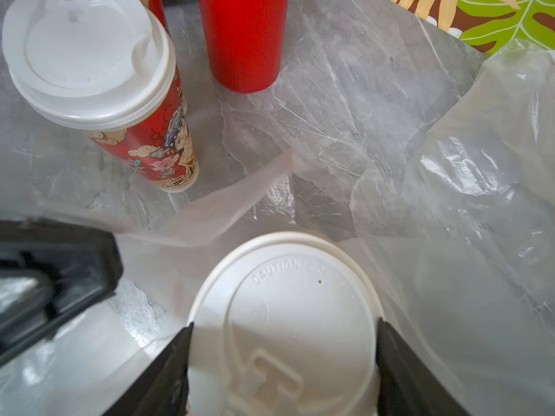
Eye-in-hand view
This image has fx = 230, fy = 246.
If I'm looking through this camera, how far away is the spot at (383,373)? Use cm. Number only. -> 7.1
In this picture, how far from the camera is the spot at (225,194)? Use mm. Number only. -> 302
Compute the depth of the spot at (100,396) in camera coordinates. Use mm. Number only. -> 236
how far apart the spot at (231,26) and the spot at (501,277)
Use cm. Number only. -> 45.4
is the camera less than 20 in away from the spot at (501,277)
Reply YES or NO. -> YES.
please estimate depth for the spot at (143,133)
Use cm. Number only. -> 16.1
